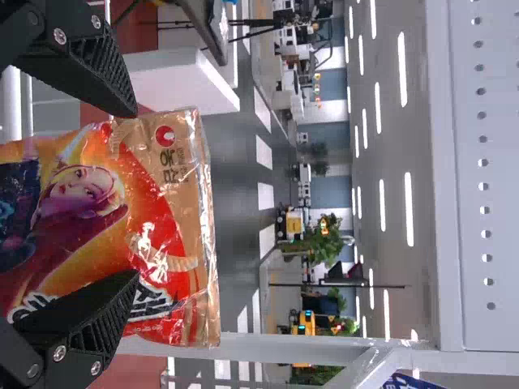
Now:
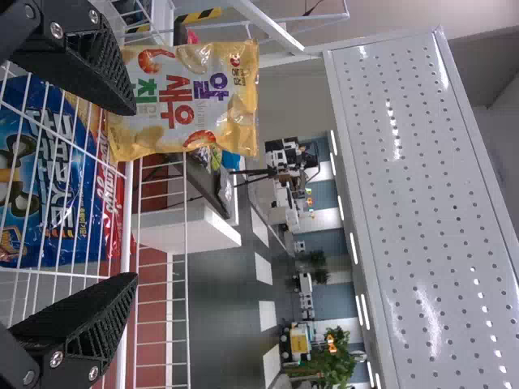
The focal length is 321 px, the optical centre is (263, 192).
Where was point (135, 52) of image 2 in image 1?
out of view
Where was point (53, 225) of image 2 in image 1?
out of view
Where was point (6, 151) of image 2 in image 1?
out of view
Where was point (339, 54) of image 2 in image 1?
out of view
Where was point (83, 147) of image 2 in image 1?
out of view
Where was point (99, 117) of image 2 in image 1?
out of view
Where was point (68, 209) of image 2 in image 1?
out of view
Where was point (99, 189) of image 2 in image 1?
out of view
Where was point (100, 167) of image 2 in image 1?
out of view
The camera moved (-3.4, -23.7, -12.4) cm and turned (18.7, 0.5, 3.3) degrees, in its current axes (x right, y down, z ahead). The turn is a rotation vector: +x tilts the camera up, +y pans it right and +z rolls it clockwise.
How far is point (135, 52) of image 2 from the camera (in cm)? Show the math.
Same point in image 1: out of view, so can't triangulate
Estimated depth ≈ 47.5 cm
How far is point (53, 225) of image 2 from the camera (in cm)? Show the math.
Same point in image 1: out of view, so can't triangulate
Estimated depth ≈ 41.9 cm
